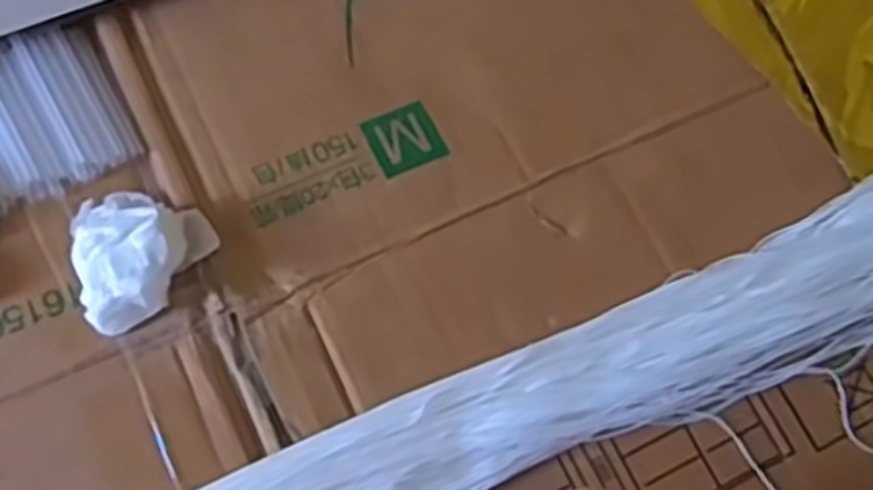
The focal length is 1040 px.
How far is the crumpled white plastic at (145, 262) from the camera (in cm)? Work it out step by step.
Opposite edges: (70, 248), (218, 248)
Physical size ≈ 6.4 cm
Size in the image = 218 − 70 = 148 px
Distance from the camera = focal length × physical size / size in the image = 1040 × 6.4 / 148 = 45.0 cm
